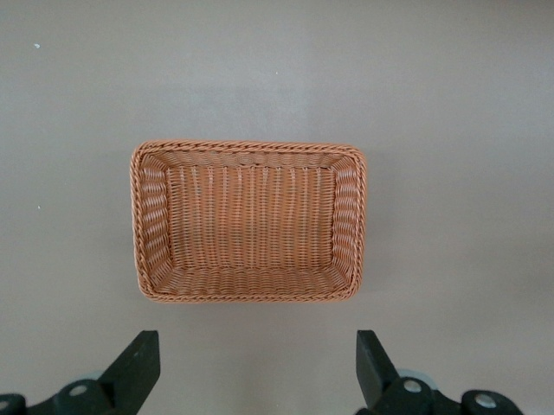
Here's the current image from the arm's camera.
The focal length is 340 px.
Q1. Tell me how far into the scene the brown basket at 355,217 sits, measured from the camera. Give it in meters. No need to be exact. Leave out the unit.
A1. 0.52

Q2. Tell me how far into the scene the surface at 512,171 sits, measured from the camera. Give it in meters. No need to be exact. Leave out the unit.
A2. 0.58

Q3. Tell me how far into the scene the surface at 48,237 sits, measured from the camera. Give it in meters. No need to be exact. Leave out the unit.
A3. 0.54

